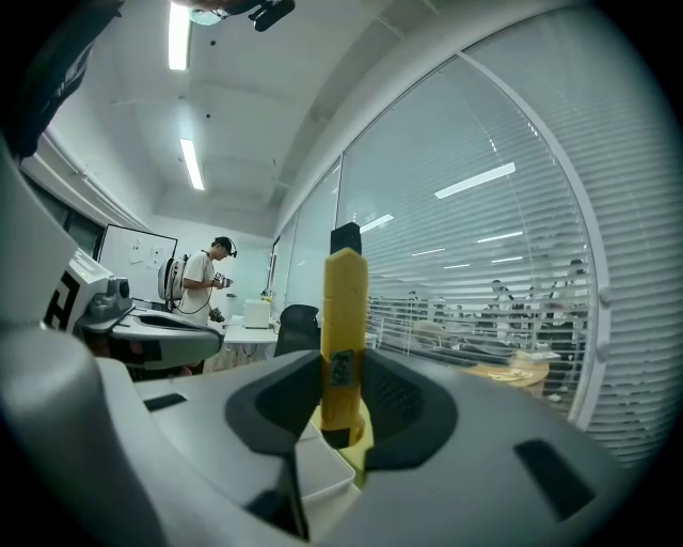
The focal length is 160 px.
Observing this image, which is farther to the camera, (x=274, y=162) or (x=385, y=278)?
(x=274, y=162)

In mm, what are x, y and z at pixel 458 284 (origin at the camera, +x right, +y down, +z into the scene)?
(323, 37, 391)

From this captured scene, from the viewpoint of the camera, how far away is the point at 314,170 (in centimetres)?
171.8

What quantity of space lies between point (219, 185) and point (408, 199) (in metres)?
3.88

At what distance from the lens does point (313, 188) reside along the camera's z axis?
5.354 feet

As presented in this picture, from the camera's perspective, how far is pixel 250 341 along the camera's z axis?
1.04 meters

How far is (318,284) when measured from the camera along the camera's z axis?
1.12 m

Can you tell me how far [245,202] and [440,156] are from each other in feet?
13.02

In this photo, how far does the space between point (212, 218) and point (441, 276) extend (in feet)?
13.29

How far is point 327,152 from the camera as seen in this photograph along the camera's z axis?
1.47 m

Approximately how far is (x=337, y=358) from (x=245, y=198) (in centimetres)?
422.8

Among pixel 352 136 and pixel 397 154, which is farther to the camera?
pixel 352 136

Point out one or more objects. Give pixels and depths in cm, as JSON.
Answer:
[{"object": "utility knife", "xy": [345, 342], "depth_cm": 9.6}]

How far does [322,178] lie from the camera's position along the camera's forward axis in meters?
1.45

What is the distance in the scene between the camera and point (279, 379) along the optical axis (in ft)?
0.20

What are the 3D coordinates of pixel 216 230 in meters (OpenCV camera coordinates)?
(-2.684, -0.879, 2.841)

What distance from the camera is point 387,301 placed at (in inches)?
23.88

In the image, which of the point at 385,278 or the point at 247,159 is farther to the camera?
the point at 247,159
